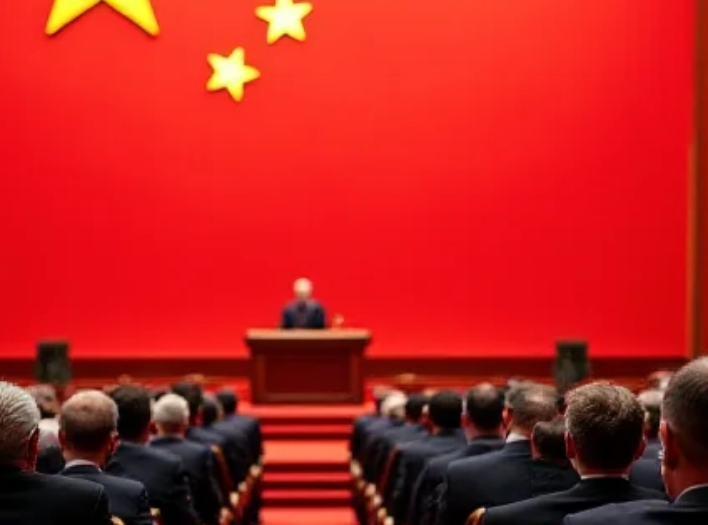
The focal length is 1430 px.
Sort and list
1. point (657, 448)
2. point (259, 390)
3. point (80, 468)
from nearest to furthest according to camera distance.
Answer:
point (80, 468), point (657, 448), point (259, 390)

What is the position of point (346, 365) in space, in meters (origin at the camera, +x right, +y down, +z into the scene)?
(-0.06, 0.87, 12.09)

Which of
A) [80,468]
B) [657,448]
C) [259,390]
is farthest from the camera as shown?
[259,390]

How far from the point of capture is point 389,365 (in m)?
13.6

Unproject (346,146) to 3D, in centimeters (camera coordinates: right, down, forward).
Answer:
(-7, -112, 1384)

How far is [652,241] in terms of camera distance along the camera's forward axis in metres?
13.9

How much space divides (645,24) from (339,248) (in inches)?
143

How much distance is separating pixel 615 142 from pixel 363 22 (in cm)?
268

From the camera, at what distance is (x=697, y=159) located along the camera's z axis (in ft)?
45.5

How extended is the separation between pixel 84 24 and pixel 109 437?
10.5m

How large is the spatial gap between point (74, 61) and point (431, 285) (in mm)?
4036

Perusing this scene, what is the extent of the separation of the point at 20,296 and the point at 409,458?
886cm

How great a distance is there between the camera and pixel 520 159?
1386 cm

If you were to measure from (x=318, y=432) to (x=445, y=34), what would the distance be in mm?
4454

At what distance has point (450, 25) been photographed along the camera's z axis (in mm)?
13872

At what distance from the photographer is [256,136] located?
13.8 m

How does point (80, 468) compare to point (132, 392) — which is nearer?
point (80, 468)

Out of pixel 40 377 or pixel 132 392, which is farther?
pixel 40 377

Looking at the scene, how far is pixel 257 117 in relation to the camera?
45.2 feet

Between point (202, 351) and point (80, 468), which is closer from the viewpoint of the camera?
point (80, 468)

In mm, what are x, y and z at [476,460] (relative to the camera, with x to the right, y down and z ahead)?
(325, 525, 3785)

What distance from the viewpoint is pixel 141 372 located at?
531 inches

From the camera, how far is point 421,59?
13.9 meters
